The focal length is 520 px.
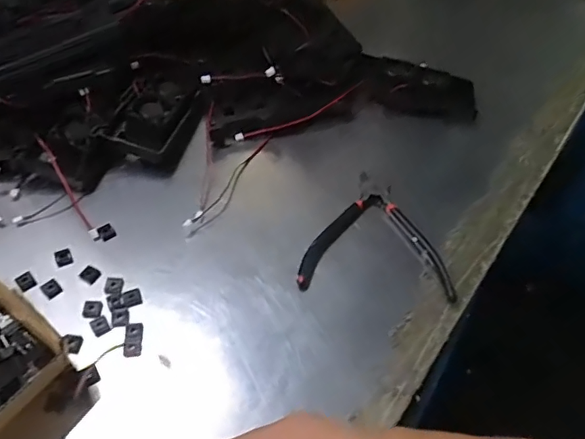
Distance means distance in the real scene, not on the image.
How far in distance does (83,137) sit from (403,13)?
2.413 ft

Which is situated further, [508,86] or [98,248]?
[508,86]

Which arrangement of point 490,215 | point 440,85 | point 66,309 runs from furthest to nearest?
point 440,85 → point 490,215 → point 66,309

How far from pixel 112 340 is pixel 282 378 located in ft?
0.441

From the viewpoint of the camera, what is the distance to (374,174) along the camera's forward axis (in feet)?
1.689

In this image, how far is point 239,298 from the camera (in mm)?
430

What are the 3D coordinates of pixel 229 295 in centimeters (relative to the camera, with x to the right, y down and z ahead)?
(-5.3, 6.3, 43.2)

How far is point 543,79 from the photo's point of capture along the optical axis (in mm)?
744

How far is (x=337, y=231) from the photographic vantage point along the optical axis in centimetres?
47.0

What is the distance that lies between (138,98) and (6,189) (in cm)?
15.3

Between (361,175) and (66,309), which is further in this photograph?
(361,175)

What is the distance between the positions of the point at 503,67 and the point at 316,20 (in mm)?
402

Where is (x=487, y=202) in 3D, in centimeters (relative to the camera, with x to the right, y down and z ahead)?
(19.4, -1.7, 51.6)

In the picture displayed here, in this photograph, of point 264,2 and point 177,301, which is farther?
point 264,2

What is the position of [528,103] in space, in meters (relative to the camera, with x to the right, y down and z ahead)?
(0.360, -0.177, 0.792)

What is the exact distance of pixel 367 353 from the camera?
1.327 ft

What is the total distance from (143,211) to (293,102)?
0.200 m

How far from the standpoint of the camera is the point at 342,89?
1.823ft

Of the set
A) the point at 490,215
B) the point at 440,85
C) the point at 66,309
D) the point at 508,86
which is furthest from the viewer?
the point at 508,86

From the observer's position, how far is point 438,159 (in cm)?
51.5

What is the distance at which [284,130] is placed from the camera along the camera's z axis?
55.3cm

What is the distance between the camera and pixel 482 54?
2.963 ft

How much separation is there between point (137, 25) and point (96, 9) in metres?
0.044
